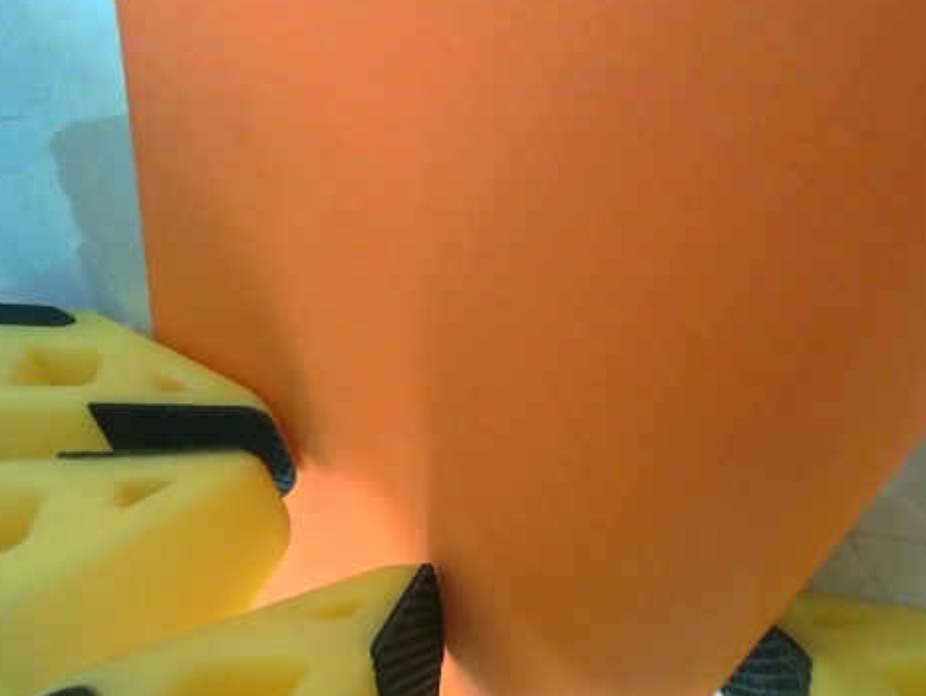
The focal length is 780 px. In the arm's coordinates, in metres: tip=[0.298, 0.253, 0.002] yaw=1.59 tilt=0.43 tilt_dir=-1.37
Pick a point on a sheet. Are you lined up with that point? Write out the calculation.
Sheet: at (630, 227)
Spot straight below the gripper: (593, 603)
Error right in the picture ~ 0.006 m
Error up in the picture ~ 0.051 m
Picture right, in the arm's axes = (cos(yaw), sin(yaw)) = (cos(1.59), sin(1.59)) = (-0.019, 1.000)
Picture up, in the arm's axes = (-sin(yaw), cos(yaw)) = (-1.000, -0.019)
Move = error right * picture right + error up * picture up = 0.006 * (-0.019, 1.000) + 0.051 * (-1.000, -0.019) = (-0.051, 0.005) m
Goal = tip + move = (0.298, 0.253) + (-0.051, 0.005) = (0.247, 0.258) m
Distance to move = sqrt((-0.051)**2 + 0.005**2) = 0.051 m
Lined up (within 0.02 m)? 0.051 >= 0.02, so no
